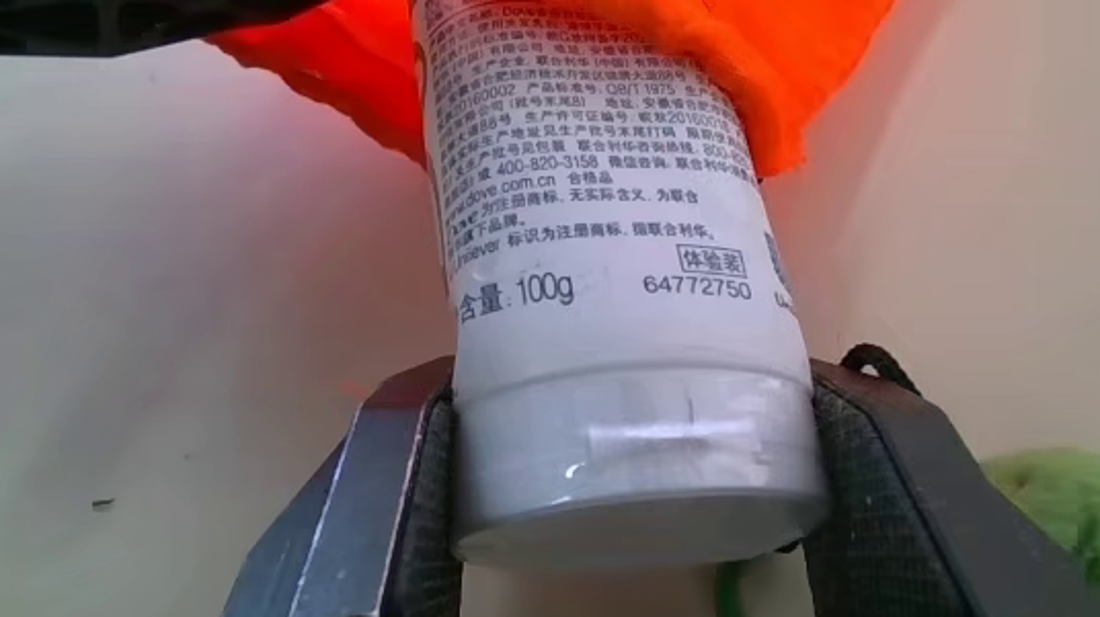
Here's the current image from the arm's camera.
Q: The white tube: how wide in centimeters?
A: Approximately 3.5 centimetres.
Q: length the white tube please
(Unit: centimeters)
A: I make the white tube about 5.8 centimetres.
